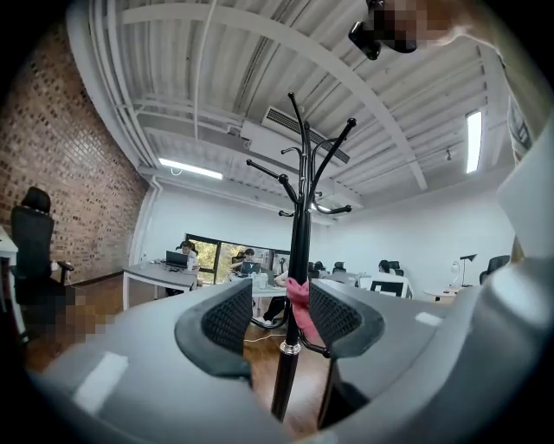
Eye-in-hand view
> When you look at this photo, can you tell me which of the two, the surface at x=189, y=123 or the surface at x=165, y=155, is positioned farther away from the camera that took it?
surface at x=165, y=155
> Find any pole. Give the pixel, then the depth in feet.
x=298, y=252, 1.0 ft
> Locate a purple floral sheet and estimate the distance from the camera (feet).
not in this picture
